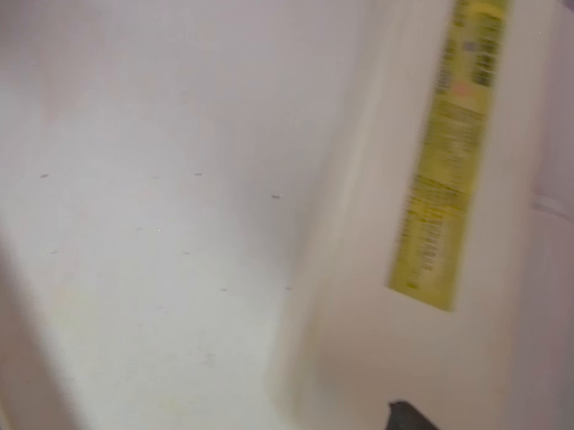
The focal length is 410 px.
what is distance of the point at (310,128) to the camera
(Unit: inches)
Roughly 12.5 in from the viewpoint.
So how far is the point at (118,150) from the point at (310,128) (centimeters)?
That's roughly 14.3 cm.
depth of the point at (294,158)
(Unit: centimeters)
The point at (294,158) sits about 30.8 cm away.
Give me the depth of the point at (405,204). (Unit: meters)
Around 0.219 m.
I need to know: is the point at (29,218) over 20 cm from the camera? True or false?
True.
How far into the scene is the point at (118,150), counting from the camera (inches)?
Close to 10.9 in.
